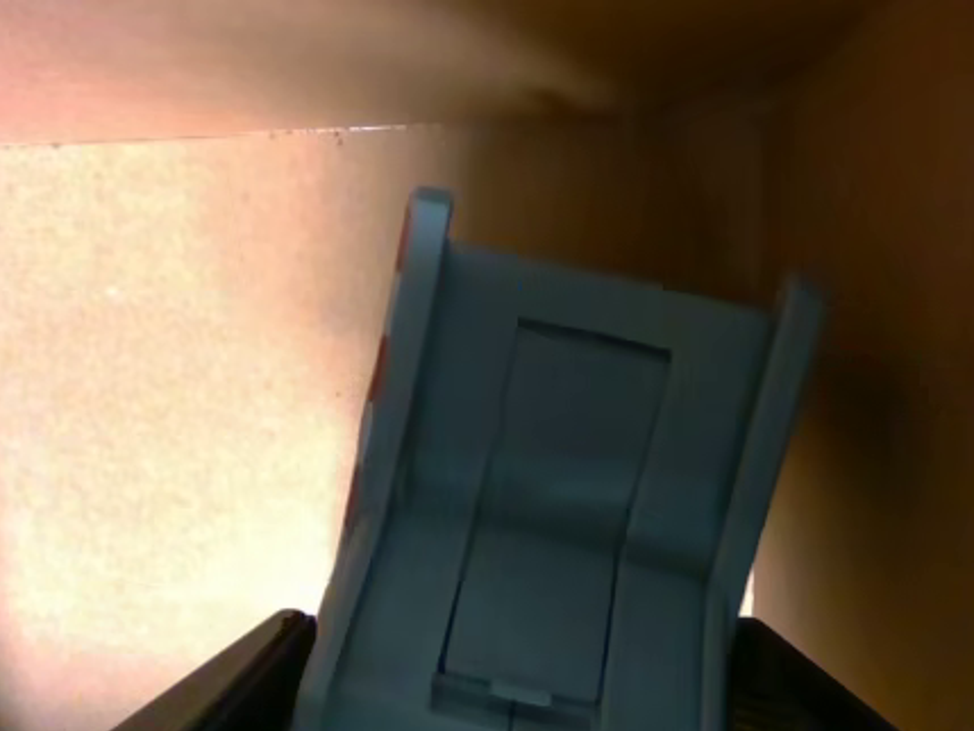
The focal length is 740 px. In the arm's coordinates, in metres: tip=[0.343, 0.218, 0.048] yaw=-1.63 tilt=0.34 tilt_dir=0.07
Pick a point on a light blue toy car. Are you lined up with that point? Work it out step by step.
Light blue toy car: at (552, 523)
Spot straight below the gripper: (509, 676)
Error right in the image ≈ 0.005 m
Error up in the image ≈ 0.022 m
Image right, in the arm's axes = (cos(yaw), sin(yaw)) = (cos(-1.63), sin(-1.63)) = (-0.059, -0.998)
Image up, in the arm's axes = (-sin(yaw), cos(yaw)) = (0.998, -0.059)
Move = error right × image right + error up × image up = 0.005 × (-0.059, -0.998) + 0.022 × (0.998, -0.059) = (0.022, -0.006) m
Goal = tip + move = (0.343, 0.218) + (0.022, -0.006) = (0.365, 0.212) m
Length of the move = √(0.022² + (-0.006)²) = 0.023 m
Lined up (within 0.02 m)? 0.023 ≥ 0.02, so no
